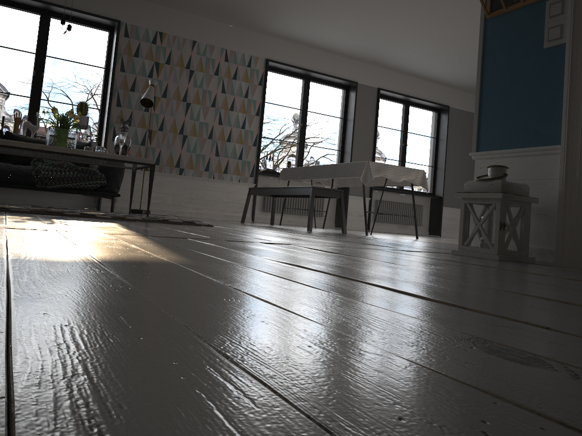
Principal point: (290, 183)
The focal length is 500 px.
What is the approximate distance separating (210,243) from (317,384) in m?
1.47

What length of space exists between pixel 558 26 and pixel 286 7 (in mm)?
4840

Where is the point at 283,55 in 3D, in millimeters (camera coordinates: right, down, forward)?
(-117, -2099, 8252)

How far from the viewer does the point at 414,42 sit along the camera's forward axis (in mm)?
7834

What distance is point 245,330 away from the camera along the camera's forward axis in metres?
0.51

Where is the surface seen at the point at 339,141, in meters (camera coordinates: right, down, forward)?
(0.88, -0.76, 9.08)

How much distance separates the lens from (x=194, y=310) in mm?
596

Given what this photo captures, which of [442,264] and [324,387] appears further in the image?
[442,264]

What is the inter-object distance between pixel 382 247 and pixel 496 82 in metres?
1.19

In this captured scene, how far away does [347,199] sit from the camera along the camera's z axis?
879cm

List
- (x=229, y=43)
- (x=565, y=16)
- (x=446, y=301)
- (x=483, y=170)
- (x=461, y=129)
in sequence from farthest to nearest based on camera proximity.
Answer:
1. (x=461, y=129)
2. (x=229, y=43)
3. (x=483, y=170)
4. (x=565, y=16)
5. (x=446, y=301)

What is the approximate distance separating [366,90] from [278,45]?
190cm

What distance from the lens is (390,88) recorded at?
9.36 meters

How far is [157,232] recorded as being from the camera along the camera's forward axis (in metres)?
2.27

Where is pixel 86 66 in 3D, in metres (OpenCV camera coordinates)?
(-14.53, -8.37, 35.76)

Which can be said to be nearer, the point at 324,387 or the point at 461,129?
the point at 324,387

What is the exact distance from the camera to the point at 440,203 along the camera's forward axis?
996 centimetres

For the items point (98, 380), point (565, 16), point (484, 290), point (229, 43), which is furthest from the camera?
point (229, 43)

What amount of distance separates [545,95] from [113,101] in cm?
574

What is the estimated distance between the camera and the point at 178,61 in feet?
24.2

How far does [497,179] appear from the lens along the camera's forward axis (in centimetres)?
255

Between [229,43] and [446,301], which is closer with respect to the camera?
[446,301]

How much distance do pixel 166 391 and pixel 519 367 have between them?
12.6 inches
